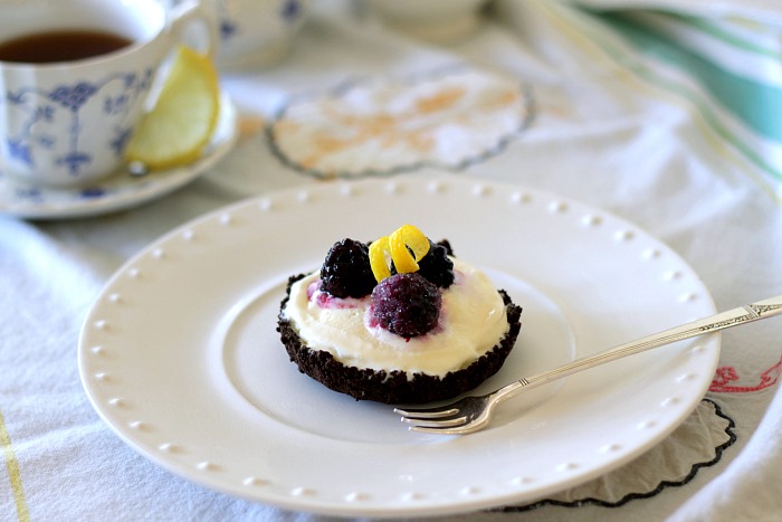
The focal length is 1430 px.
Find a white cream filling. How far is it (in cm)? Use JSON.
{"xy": [394, 351], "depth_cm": 47.9}
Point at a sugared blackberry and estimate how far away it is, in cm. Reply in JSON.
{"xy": [407, 304], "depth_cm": 47.5}
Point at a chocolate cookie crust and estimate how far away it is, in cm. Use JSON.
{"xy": [393, 379], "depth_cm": 47.5}
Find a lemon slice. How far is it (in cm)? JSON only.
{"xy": [179, 115], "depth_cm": 65.6}
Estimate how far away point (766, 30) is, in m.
0.70
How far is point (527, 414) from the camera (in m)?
0.47
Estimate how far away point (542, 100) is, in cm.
71.9
